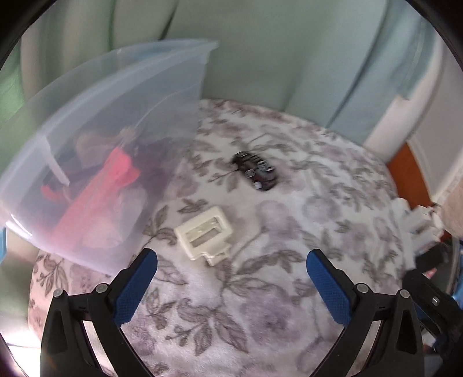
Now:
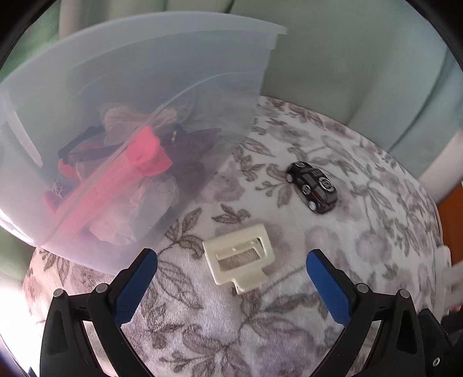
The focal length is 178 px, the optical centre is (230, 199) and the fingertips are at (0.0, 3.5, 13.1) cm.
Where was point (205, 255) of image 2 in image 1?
[178, 241]
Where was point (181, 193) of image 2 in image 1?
[149, 196]
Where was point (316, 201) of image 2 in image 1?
[260, 181]
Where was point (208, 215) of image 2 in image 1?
[174, 209]
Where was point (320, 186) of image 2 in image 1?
[259, 169]
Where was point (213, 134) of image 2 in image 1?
[166, 142]
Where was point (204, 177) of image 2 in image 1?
[165, 179]
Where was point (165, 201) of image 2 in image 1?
[139, 205]
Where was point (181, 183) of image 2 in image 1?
[147, 188]
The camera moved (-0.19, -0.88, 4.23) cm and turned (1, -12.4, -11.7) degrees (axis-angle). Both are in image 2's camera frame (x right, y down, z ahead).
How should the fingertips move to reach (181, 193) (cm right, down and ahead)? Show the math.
In image 1: (149, 196)
Lens distortion: too large to triangulate
Estimated depth ≈ 16.0 cm
Right of the camera = (x - centre x) · depth / focal length = (181 - 230) · 16.0 / 178 = -4.4 cm
Down from the camera = (y - centre y) · depth / focal length = (193 - 199) · 16.0 / 178 = -0.5 cm
From the fingertips = (right, down, depth) - fingertips = (-4.4, -0.5, 16.0) - (0.0, 3.5, 13.1) = (-4.4, -4.0, 2.9) cm
Is that point where the fingertips would close? no
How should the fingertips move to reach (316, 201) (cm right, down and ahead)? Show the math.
In image 1: (260, 181)
Lens distortion: too large to triangulate
Estimated depth ≈ 17.5 cm
Right of the camera ≈ 9.3 cm
Down from the camera ≈ 0.2 cm
From the fingertips = (right, down, depth) - fingertips = (9.3, 0.2, 17.5) - (0.0, 3.5, 13.1) = (9.3, -3.3, 4.4) cm
Is that point where the fingertips would close? no
